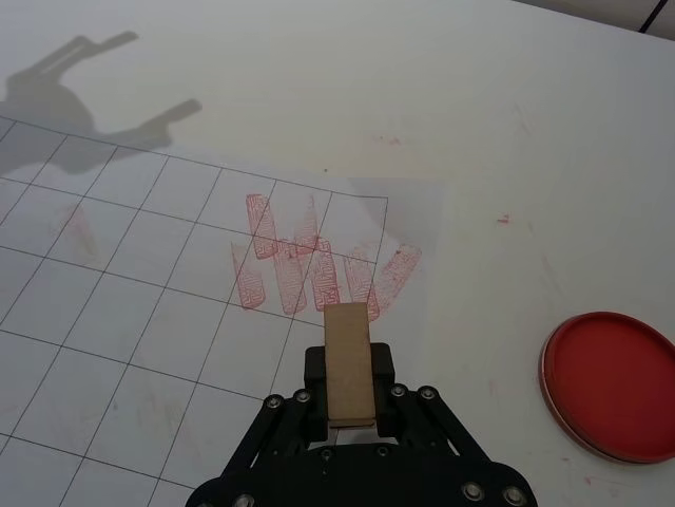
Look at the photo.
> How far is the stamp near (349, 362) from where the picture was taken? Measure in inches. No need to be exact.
roughly 6 inches
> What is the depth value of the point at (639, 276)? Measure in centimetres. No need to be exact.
roughly 23 centimetres
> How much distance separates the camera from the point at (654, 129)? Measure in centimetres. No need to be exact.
roughly 27 centimetres
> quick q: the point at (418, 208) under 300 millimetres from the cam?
yes
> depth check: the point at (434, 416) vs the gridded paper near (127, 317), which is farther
the gridded paper near (127, 317)
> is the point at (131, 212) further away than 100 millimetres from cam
yes
